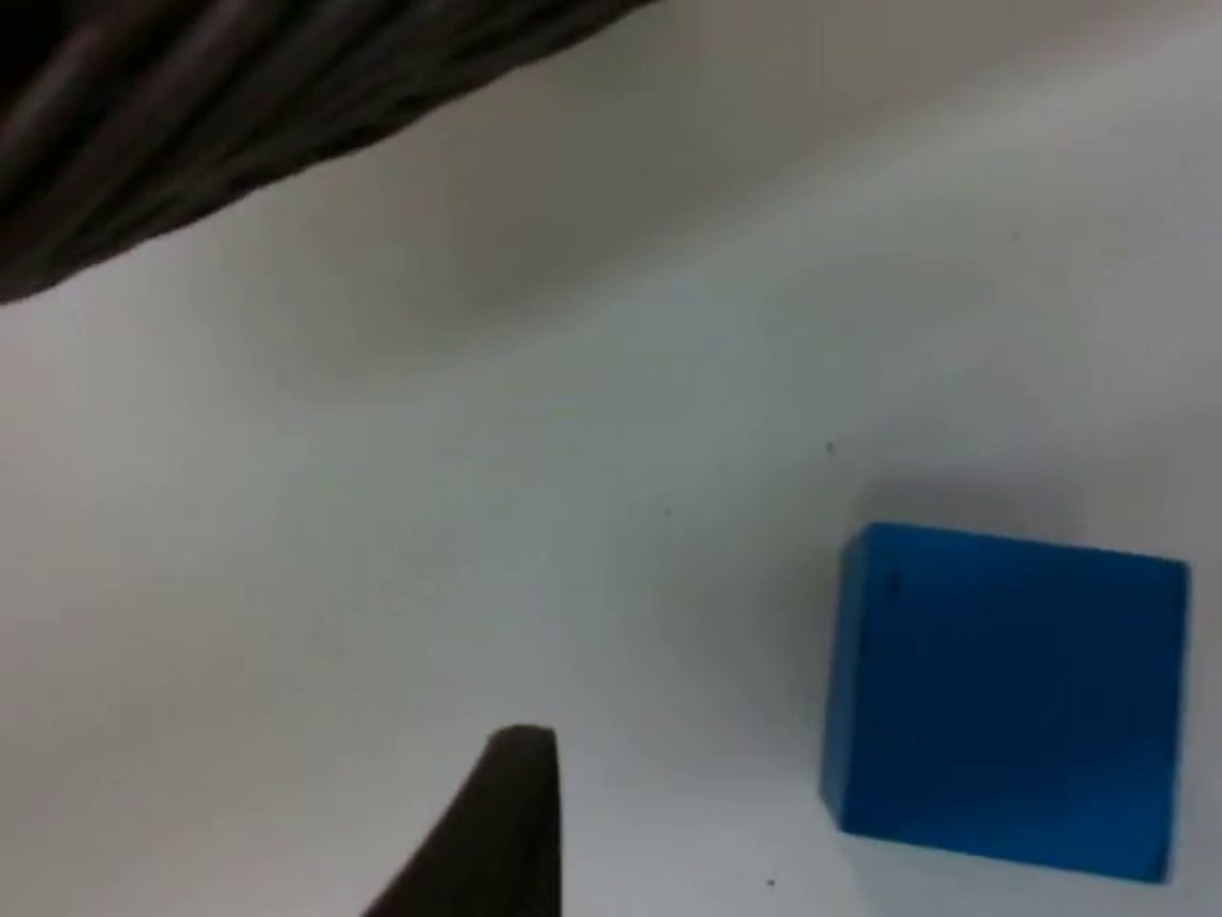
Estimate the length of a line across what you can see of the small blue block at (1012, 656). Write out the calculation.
True span ≈ 4.9 cm
Edges: (988, 854), (1027, 543)
Span in the image = √((1027 - 988)² + (854 - 543)²) = 313 px
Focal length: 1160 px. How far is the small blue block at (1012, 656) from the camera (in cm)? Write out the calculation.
Depth = focal length · true span / span in the image = 1160 · 4.9 / 313 = 18.2 cm
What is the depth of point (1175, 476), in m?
0.23
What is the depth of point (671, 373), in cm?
24.0
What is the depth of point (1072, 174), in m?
0.24
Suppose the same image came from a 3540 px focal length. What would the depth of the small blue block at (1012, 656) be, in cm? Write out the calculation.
Depth = focal length · true span / span in the image = 3540 · 4.9 / 313 = 55.4 cm
